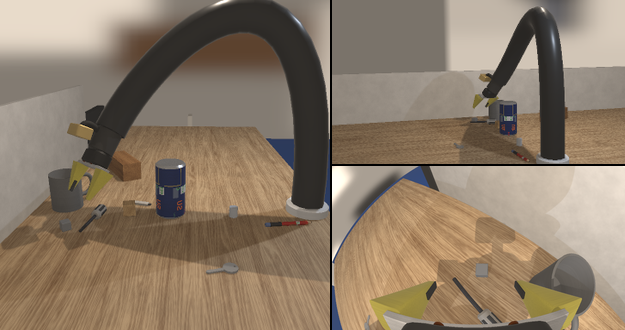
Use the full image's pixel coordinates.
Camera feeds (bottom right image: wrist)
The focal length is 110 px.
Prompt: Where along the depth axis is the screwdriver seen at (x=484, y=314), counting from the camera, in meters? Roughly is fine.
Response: about 0.14 meters

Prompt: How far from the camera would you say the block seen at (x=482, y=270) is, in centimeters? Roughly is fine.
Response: about 17 centimeters

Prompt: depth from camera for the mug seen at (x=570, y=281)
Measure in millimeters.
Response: about 129 millimeters

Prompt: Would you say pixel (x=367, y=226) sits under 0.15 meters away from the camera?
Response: no

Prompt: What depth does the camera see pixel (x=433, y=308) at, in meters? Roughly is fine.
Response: about 0.16 meters

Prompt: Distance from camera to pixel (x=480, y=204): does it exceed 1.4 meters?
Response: no

